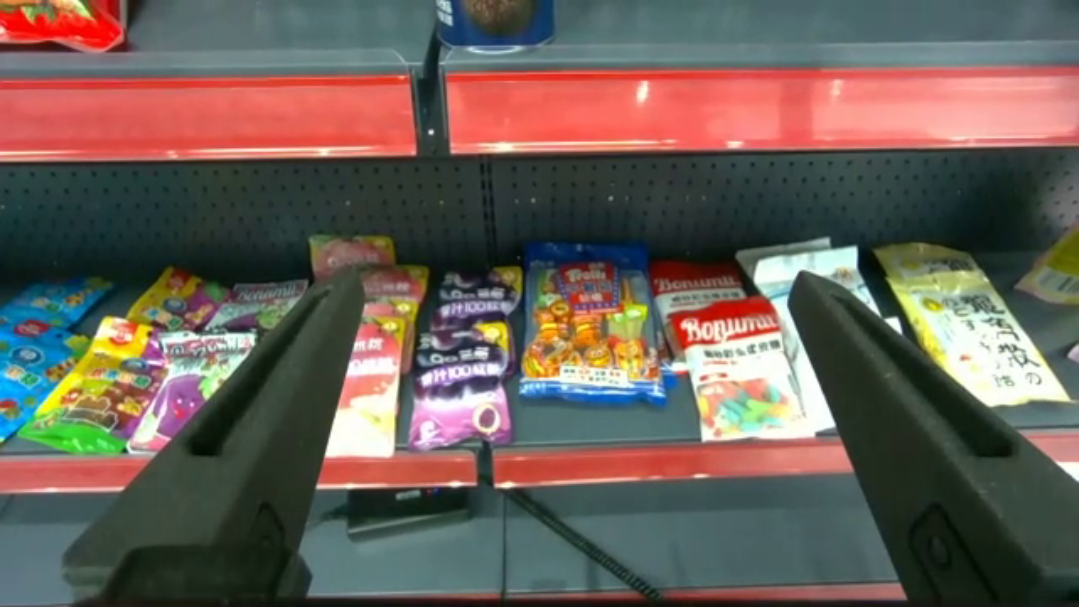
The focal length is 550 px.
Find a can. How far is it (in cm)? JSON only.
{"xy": [499, 31], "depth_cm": 28.0}
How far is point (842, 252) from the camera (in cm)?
69.9
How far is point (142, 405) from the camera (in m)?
0.619
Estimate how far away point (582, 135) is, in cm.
28.9
